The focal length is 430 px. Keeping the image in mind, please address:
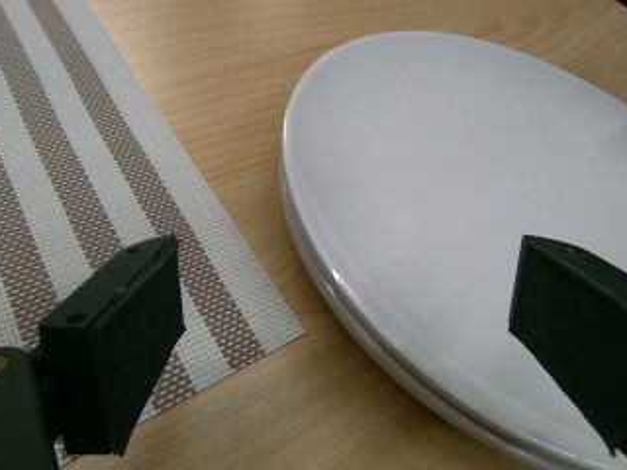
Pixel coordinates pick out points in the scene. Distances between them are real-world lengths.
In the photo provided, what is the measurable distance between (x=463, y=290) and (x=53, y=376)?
0.428ft

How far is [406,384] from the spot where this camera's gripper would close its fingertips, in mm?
37

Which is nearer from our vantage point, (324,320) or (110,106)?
(324,320)

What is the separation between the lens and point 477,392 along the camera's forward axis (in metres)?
0.107

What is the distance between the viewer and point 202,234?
0.489ft

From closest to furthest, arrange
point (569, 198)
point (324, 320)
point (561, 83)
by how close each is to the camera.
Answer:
1. point (324, 320)
2. point (569, 198)
3. point (561, 83)

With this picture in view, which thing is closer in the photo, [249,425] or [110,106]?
[249,425]

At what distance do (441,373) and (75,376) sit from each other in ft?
0.272

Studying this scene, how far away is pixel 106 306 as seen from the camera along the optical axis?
6.6 centimetres

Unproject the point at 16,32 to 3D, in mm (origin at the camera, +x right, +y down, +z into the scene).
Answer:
(-133, -91, 188)

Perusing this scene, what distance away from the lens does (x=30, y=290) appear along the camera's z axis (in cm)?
12.3

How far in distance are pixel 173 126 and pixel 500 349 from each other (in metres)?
0.151

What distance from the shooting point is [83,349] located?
0.061 m

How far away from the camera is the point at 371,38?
0.193 m

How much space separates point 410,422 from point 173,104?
156mm

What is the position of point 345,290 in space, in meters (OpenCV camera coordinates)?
(0.009, 0.015, 0.117)

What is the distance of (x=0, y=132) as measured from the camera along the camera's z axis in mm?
154

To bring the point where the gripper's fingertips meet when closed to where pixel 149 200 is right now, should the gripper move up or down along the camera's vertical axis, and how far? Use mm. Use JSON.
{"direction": "up", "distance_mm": 20}

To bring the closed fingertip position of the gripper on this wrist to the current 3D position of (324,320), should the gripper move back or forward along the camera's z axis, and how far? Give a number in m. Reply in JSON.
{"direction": "forward", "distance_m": 0.028}

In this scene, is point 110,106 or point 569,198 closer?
point 110,106

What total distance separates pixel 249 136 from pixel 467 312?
11.4 centimetres

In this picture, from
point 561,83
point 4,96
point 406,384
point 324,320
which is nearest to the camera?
point 406,384

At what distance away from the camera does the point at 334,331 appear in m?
0.140

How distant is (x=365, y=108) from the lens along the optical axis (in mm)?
182

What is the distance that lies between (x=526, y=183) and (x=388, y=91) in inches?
3.09

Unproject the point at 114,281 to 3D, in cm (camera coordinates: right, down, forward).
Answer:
(-3.5, 0.8, 7.4)

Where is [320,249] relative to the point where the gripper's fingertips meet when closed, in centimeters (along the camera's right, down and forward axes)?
(-0.7, -0.3, 0.9)
